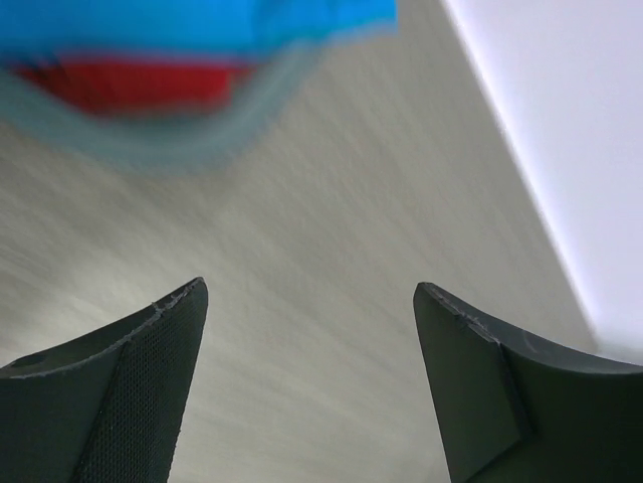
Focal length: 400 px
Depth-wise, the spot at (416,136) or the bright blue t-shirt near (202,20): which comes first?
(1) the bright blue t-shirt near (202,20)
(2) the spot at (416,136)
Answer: 1
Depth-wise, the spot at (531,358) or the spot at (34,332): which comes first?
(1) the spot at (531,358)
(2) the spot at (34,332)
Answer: 1
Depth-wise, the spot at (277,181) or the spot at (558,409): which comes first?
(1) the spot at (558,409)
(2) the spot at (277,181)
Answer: 1
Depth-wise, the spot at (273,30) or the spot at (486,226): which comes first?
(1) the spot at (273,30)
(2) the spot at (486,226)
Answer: 1
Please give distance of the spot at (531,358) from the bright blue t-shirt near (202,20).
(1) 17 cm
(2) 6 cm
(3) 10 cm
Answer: 1
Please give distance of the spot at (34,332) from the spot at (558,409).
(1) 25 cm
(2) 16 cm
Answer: 1
